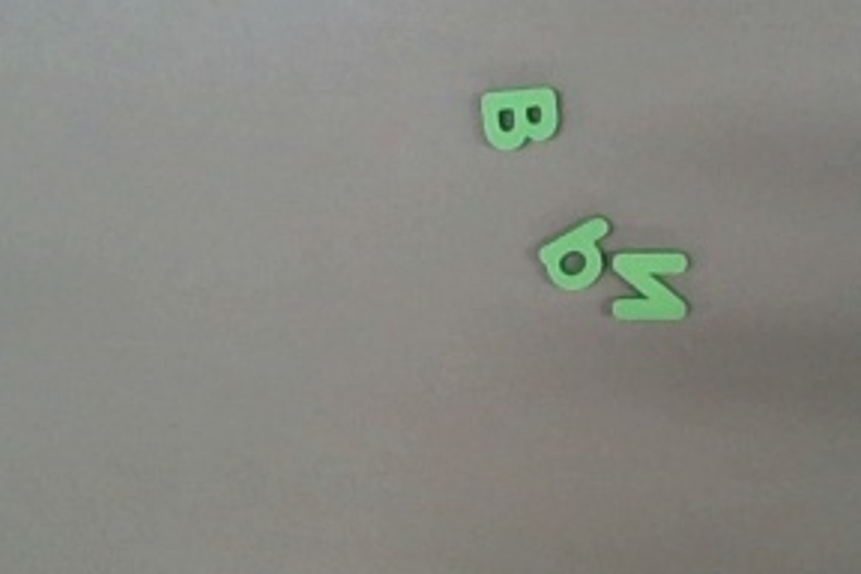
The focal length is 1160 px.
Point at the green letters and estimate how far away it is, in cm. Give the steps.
Location: (524, 121)
Endpoints: (482, 119), (560, 119)
Span in the image = 560 - 482 = 78 px
Real span ≈ 3.3 cm
Depth = focal length * real span / span in the image = 1160 * 3.3 / 78 = 49.1 cm
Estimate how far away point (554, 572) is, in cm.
53.7
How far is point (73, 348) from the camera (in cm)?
51.9
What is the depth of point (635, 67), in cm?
49.5
